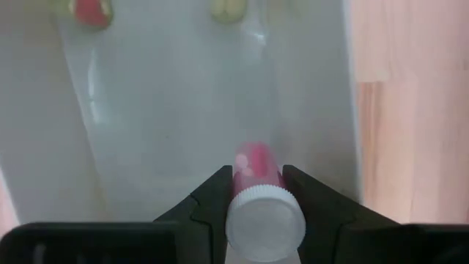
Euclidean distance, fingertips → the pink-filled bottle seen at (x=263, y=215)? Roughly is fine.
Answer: I estimate 0.04 meters.
